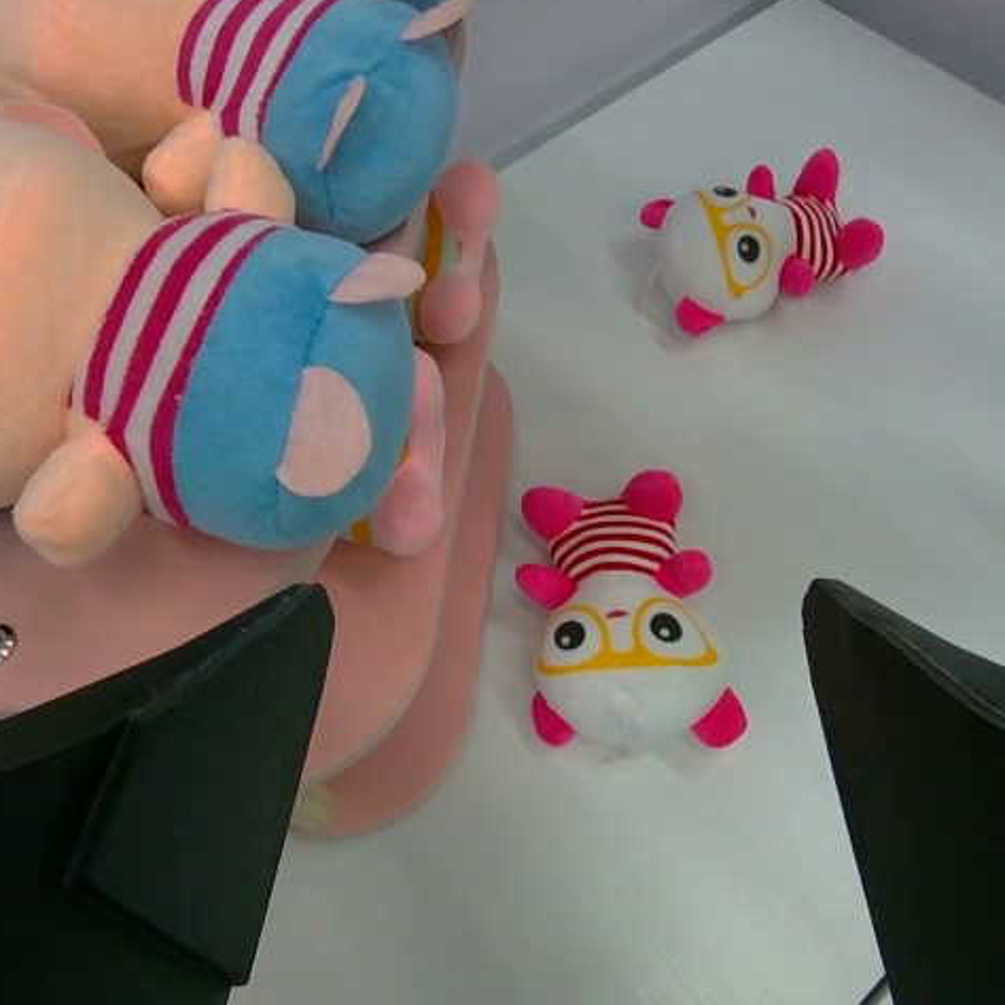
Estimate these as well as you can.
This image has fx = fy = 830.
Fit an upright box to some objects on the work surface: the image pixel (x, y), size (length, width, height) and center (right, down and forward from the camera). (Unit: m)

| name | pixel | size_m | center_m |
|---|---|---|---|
| white and pink plush toy | [624, 662] | [0.179, 0.132, 0.083] | [0.082, 0.077, 0.561] |

